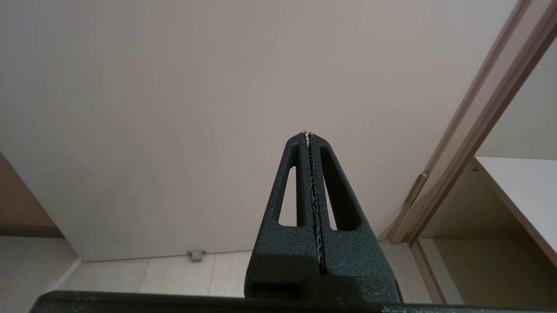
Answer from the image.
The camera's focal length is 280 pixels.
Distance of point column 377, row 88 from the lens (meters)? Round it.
0.53 meters
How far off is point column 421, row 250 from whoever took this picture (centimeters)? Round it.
86 centimeters
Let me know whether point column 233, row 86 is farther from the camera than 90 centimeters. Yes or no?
no
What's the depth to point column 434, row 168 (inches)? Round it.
27 inches
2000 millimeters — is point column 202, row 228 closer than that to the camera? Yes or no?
yes
